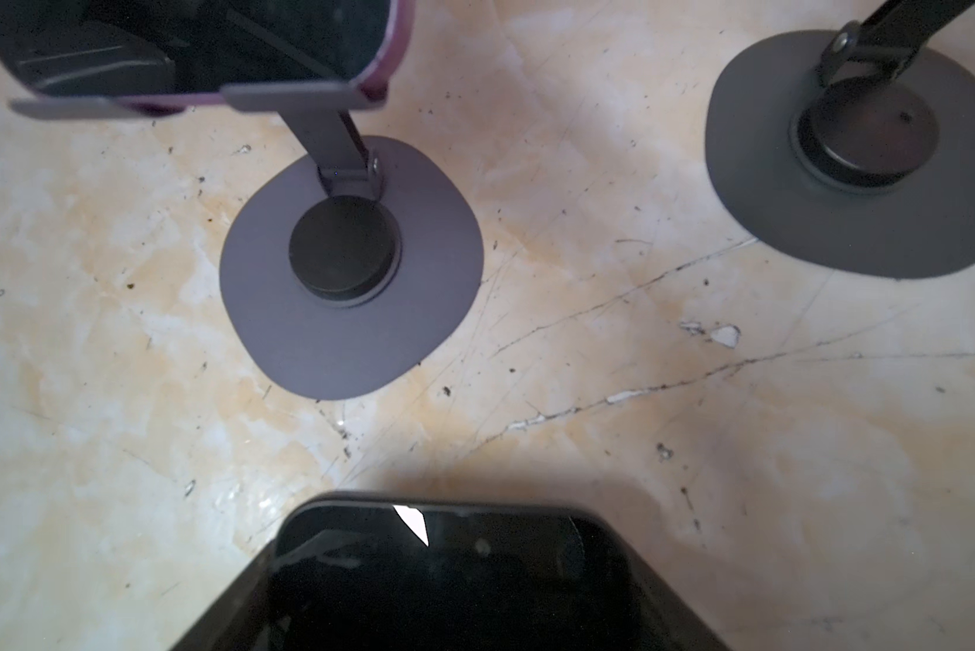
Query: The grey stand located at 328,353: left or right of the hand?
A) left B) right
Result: A
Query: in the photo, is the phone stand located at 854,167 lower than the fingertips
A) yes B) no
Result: B
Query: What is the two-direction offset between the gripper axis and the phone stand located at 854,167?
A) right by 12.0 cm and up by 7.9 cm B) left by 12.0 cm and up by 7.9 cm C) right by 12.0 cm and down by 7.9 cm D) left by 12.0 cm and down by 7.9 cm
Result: A
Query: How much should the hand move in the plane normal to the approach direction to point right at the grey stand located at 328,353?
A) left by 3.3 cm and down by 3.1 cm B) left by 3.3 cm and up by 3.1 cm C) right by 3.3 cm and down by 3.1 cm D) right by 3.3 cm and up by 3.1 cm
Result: B
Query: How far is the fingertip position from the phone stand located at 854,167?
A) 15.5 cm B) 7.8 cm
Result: A
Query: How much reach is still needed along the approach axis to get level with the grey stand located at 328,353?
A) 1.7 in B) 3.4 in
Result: A
